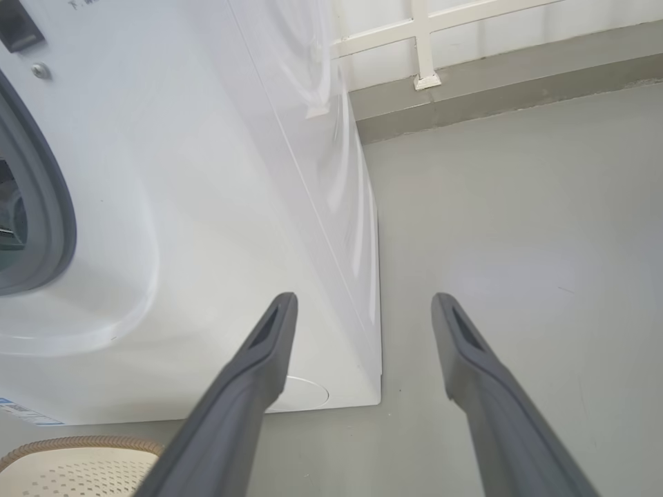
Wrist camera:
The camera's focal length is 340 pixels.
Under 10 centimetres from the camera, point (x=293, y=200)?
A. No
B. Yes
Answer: A. No
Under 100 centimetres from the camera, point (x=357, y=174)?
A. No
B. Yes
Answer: B. Yes
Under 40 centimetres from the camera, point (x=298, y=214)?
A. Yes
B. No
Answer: A. Yes
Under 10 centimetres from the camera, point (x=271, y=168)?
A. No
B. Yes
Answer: A. No
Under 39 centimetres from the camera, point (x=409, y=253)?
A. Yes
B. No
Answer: B. No
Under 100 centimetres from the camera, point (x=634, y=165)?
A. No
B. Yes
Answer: B. Yes
